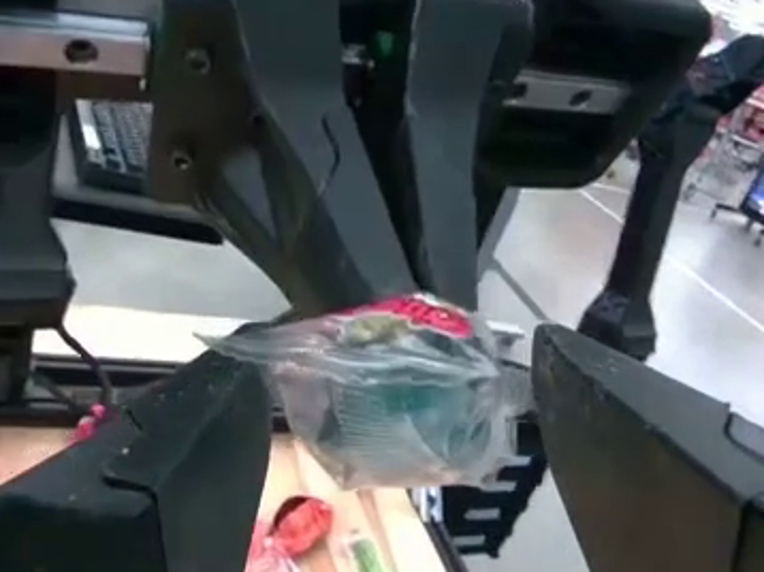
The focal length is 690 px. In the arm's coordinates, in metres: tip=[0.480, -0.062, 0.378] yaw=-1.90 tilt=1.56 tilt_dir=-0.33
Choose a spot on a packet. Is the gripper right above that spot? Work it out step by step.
Packet: pixel (391, 400)
Where the gripper would land: (407, 353)
Error right in the image: about -0.004 m
Error up in the image: about -0.018 m
Image right, in the arm's axes = (cos(yaw), sin(yaw)) = (cos(-1.90), sin(-1.90)) = (-0.323, -0.946)
Image up, in the arm's axes = (-sin(yaw), cos(yaw)) = (0.946, -0.323)
Move = error right * image right + error up * image up = -0.004 * (-0.323, -0.946) + (-0.018) * (0.946, -0.323) = (-0.016, 0.010) m
Target = tip + move = (0.480, -0.062) + (-0.016, 0.010) = (0.464, -0.052) m
Length of the move = sqrt((-0.016)^2 + 0.010^2) = 0.019 m
Lined up (within 0.02 m)? 0.019 < 0.02, so yes
